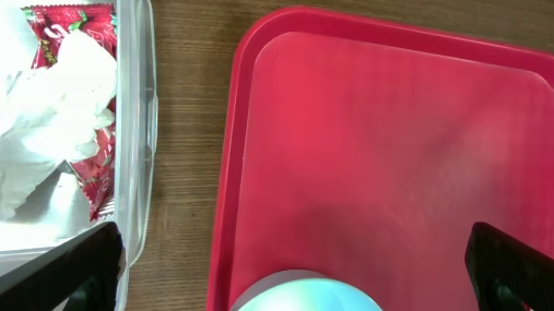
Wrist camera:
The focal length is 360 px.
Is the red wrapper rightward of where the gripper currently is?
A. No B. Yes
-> A. No
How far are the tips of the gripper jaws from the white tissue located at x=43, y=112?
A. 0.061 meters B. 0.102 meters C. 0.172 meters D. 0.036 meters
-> C. 0.172 meters
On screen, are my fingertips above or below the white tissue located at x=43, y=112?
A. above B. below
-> B. below
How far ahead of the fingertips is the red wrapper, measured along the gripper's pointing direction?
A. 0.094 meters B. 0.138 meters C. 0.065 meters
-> B. 0.138 meters
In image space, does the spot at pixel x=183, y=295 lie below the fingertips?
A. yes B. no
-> A. yes
